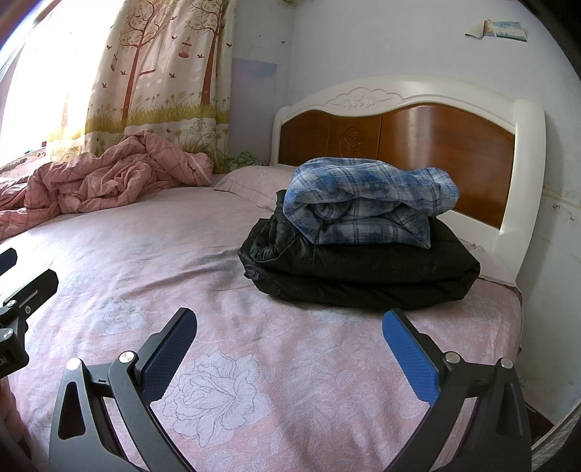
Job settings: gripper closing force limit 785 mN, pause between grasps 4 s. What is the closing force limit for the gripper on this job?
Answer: 785 mN
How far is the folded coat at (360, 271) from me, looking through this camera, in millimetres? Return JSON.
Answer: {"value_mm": 209}
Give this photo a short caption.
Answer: Folded clothes on a pink bed
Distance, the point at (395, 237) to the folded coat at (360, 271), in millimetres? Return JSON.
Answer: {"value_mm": 52}
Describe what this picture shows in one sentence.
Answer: A robot's or hand-held gripper's black jaws are open over a bed with a pink floral cover, where a blue plaid bundle sits on folded black fabric and a crumpled pink cover lies by a curtained window.
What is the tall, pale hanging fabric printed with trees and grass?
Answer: It is a curtain.
